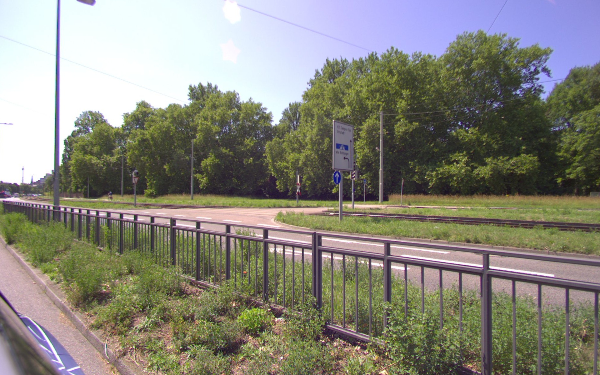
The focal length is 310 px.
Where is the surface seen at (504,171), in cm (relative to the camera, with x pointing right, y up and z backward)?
(2443, 174, -3638)

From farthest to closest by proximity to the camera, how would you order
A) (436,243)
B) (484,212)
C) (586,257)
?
(484,212)
(436,243)
(586,257)

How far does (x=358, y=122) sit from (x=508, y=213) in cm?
3151

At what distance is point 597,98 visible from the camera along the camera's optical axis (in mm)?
52208

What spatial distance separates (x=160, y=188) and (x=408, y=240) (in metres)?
65.1

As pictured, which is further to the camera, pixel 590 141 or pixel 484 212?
pixel 590 141

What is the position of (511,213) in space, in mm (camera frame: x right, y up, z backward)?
(12061, -1471, -17421)

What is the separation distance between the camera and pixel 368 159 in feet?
139

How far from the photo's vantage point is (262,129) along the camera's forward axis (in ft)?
238

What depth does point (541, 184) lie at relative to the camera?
38.7 m

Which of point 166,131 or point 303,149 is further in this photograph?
point 166,131

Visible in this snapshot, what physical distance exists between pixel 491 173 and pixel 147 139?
6364 centimetres

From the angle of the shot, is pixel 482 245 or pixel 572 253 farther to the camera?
pixel 482 245

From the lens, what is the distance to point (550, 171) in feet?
131

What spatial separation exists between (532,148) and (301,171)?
108 feet

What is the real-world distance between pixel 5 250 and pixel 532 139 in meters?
49.6

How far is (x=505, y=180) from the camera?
141 ft

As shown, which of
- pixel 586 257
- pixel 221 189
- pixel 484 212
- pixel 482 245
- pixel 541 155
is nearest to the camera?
pixel 586 257

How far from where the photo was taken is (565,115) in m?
53.7

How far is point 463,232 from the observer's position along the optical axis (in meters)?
10.2

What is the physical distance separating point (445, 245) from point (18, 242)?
1207cm

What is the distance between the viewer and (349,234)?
1217 cm

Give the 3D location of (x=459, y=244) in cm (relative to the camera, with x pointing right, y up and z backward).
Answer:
(501, -172, -951)
